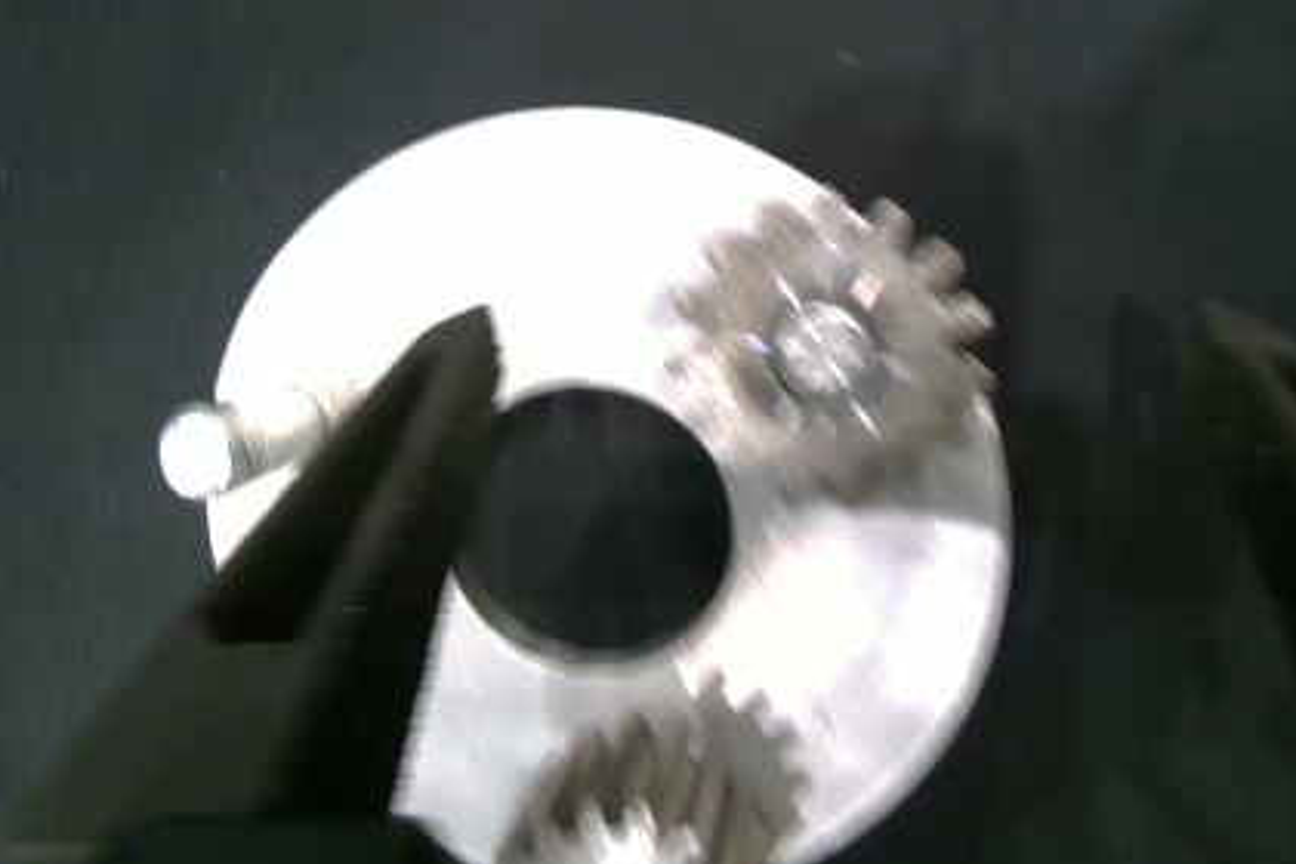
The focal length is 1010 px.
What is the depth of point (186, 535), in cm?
18.4
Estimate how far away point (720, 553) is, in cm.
17.2
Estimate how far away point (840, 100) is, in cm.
15.9
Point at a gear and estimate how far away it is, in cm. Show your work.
Pixel: (831, 378)
Edges: (722, 235), (929, 442)
Span in pixels = √((929 - 722)² + (442 - 235)²) = 293 px
Physical span ≈ 4.0 cm
Depth = focal length · physical span / span in pixels = 1010 · 4.0 / 293 = 13.8 cm
